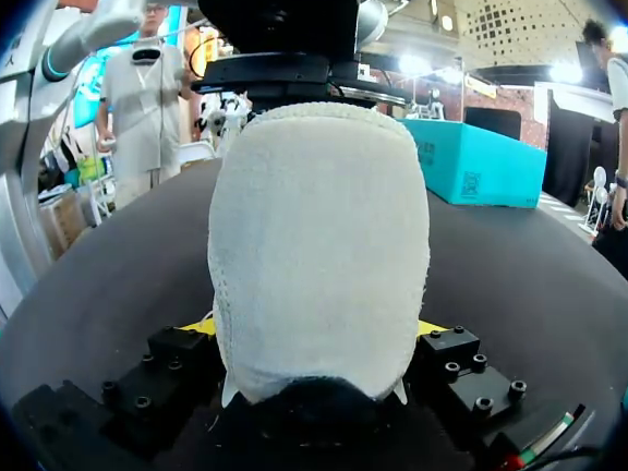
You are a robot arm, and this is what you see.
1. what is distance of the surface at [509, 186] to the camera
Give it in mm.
Approx. 327 mm
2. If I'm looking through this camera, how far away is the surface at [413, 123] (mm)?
Approx. 438 mm
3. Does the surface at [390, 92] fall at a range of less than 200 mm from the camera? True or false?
True
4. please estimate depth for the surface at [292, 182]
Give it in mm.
Approx. 55 mm
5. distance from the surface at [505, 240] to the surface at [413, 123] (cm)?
Approx. 33.3 cm
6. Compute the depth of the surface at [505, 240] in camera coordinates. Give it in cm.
Approx. 23.2 cm
